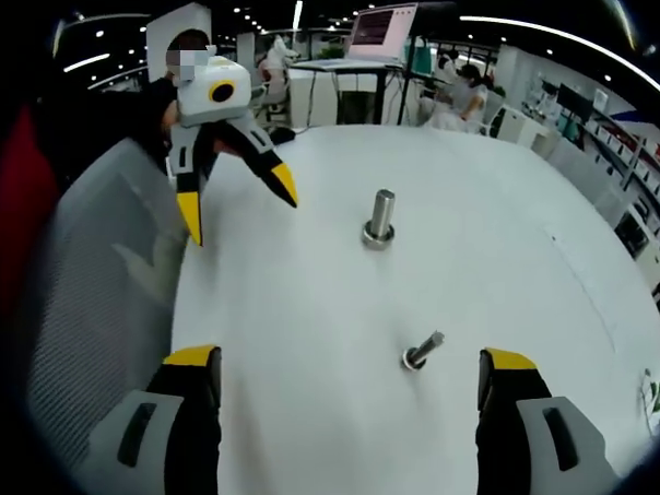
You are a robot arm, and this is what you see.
Between the surface at x=343, y=285 and the surface at x=470, y=107, the one that lies farther from the camera is the surface at x=470, y=107.
From the lens, the surface at x=469, y=389 is about 14.7 cm away.
The straight-line distance between the surface at x=528, y=220 and the surface at x=215, y=329 is 50.9 cm.
The depth of the surface at x=210, y=358 is 7.7 cm.
In this image, the depth of the surface at x=215, y=329 is roughly 18.9 cm.
Along the camera's viewing axis, the surface at x=482, y=139 is 61.5 cm out.
